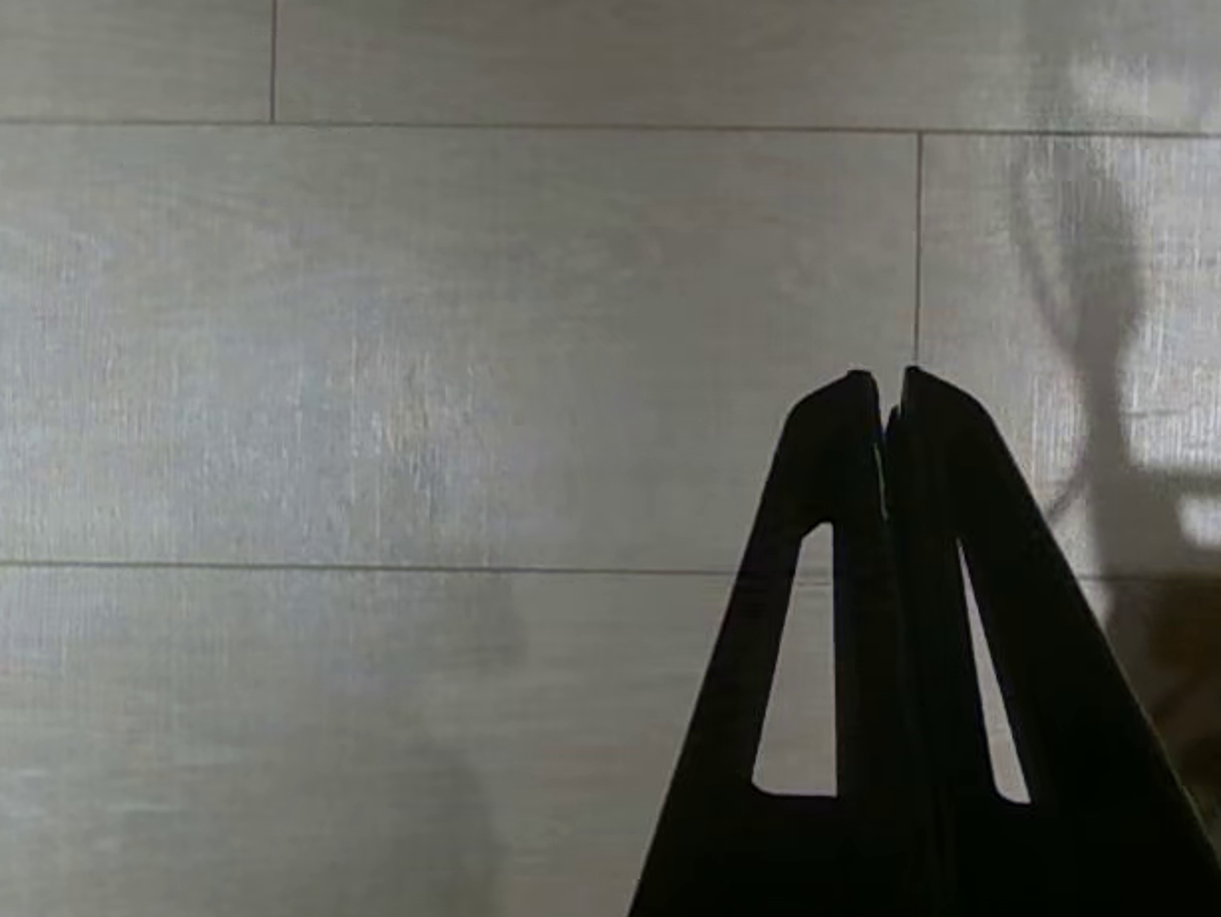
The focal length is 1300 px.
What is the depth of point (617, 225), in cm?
57.1
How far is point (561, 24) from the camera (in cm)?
57.0
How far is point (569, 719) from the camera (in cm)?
57.4
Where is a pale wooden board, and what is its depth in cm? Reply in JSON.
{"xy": [2, 345], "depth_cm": 57.4}
